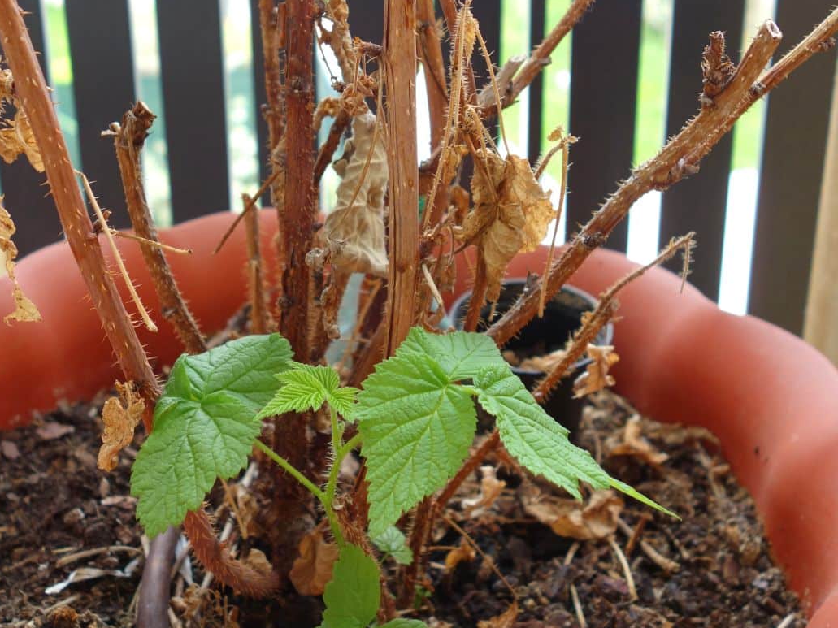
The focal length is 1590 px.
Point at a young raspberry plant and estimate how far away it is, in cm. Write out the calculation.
Location: (393, 455)
Edges: (153, 429), (666, 513)
Size in the image = √((666 - 153)² + (513 - 429)²) = 520 px
True size ≈ 16.4 cm
Depth = focal length · true size / size in the image = 1590 · 16.4 / 520 = 50.1 cm
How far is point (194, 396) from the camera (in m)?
0.519
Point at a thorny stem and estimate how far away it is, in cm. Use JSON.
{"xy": [401, 2], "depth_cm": 50.5}
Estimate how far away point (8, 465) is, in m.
0.731
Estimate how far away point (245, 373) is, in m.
0.524
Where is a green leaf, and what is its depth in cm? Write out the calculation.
Location: (204, 426)
Edges: (141, 524), (271, 332)
Size in the image = √((271 - 141)² + (524 - 332)²) = 232 px
True size ≈ 7.4 cm
Depth = focal length · true size / size in the image = 1590 · 7.4 / 232 = 50.7 cm
